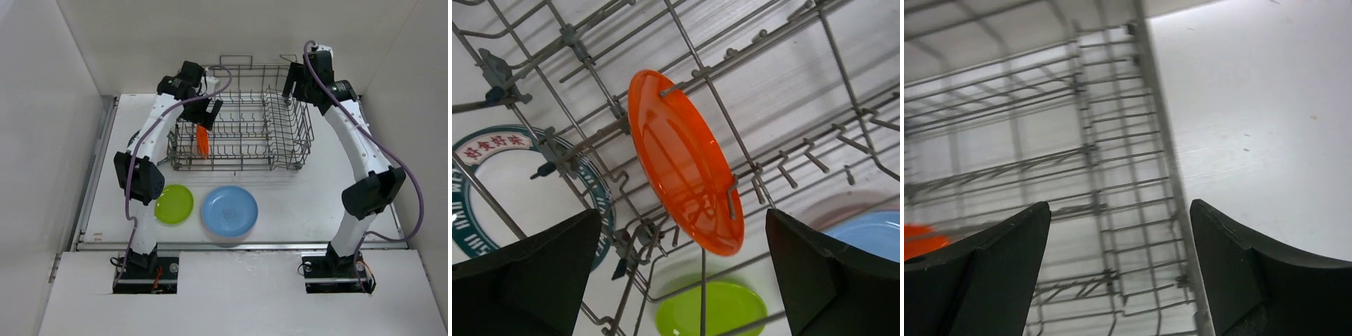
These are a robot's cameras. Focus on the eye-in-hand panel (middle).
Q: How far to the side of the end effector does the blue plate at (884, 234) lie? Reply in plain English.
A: To line the gripper up with the blue plate at (884, 234), it needs to move 23.5 centimeters to the right.
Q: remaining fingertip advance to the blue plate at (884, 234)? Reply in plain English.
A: Along the gripper's pointing direction, the blue plate at (884, 234) lies ahead of the fingertips by 8.6 centimeters.
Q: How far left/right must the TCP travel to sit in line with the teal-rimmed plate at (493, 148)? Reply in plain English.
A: Relative to the jaws, the side-to-side position of the teal-rimmed plate at (493, 148) is 21.0 centimeters to the left.
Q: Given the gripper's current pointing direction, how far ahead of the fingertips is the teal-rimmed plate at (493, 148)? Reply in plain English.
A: The fingertips would draw even with the teal-rimmed plate at (493, 148) after a forward move of 14.5 centimeters.
